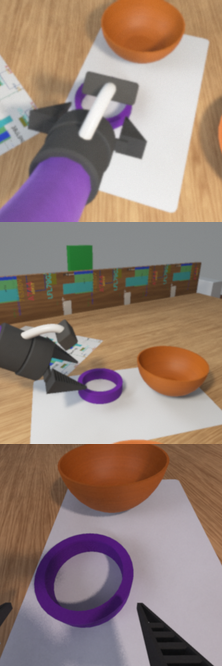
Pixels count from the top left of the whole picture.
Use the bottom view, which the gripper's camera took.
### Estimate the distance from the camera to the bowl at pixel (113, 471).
About 24.5 centimeters

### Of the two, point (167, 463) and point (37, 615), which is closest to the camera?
Point (37, 615)

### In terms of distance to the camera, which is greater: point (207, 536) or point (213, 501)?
Point (213, 501)

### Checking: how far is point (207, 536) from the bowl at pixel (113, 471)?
About 18.9 centimeters

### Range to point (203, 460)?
About 30.5 centimeters

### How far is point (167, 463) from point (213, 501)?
About 11.4 centimeters

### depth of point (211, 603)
About 13.2 centimeters

